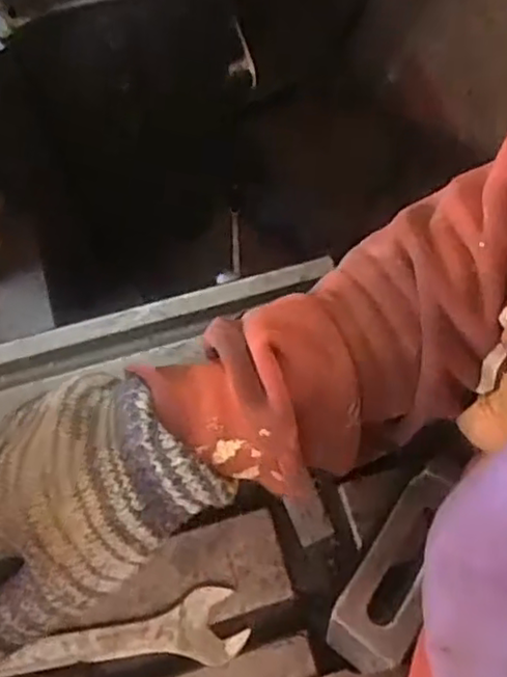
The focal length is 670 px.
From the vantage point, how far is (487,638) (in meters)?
0.251

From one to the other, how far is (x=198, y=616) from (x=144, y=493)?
11.6cm

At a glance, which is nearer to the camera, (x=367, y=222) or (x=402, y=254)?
(x=402, y=254)

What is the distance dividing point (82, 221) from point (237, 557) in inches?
35.77

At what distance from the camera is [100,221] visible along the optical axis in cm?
120.2

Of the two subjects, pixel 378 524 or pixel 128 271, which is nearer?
pixel 378 524

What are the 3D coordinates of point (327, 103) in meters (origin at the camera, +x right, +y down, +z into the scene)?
(0.127, -0.404, 1.120)

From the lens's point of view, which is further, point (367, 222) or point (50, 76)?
point (367, 222)

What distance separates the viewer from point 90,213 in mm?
1186

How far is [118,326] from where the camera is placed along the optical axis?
411 millimetres

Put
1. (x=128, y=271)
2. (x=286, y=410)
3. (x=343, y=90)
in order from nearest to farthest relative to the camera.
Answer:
(x=286, y=410)
(x=343, y=90)
(x=128, y=271)

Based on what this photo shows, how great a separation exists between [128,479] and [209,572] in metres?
0.120

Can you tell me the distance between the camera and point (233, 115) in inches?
44.33

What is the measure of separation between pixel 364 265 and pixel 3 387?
0.220 meters

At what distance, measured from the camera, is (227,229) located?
127.9 cm

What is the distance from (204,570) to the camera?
0.391m

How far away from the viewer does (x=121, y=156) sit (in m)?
1.141

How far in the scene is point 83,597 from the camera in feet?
1.004

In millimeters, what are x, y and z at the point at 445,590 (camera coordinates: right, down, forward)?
(67, 87, 258)

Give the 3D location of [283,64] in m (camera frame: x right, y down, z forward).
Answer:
(0.051, -0.455, 1.072)

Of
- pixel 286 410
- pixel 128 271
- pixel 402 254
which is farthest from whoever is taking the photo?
pixel 128 271

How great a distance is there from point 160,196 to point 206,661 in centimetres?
95.4

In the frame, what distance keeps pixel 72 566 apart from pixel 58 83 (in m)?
0.908
